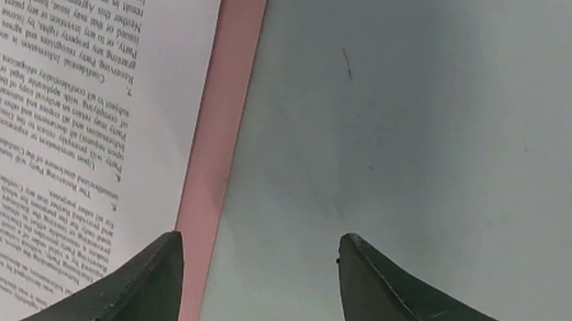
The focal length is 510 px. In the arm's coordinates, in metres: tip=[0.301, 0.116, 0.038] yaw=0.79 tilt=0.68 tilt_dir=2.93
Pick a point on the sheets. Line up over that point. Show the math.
Sheets: pixel (4, 60)
Spot straight below the gripper: (296, 208)
Offset right in the image ≈ -0.124 m
Offset up in the image ≈ 0.048 m
Image right, in the arm's axes = (cos(yaw), sin(yaw)) = (cos(0.79), sin(0.79)) = (0.704, 0.710)
Image up, in the arm's axes = (-sin(yaw), cos(yaw)) = (-0.710, 0.704)
Move = offset right × image right + offset up × image up = -0.124 × (0.704, 0.710) + 0.048 × (-0.710, 0.704) = (-0.121, -0.054) m
New position = tip + move = (0.301, 0.116) + (-0.121, -0.054) = (0.180, 0.062) m
Distance to move = √((-0.121)² + (-0.054)²) = 0.133 m
Lined up before moving (within 0.02 m)? 0.133 ≥ 0.02, so no
